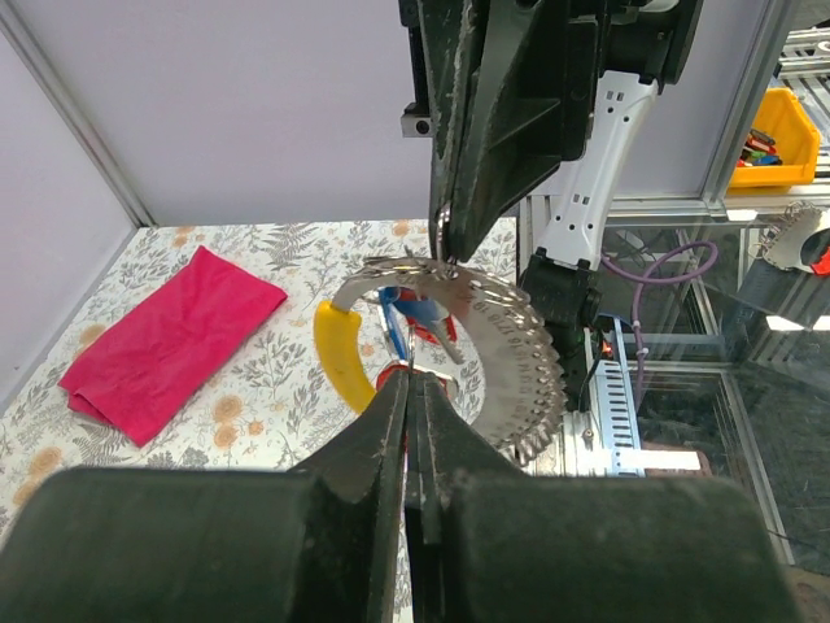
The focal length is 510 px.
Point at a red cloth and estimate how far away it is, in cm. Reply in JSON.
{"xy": [131, 382], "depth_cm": 66.9}
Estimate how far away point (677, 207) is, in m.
0.793
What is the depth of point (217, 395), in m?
0.669
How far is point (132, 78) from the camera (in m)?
0.784
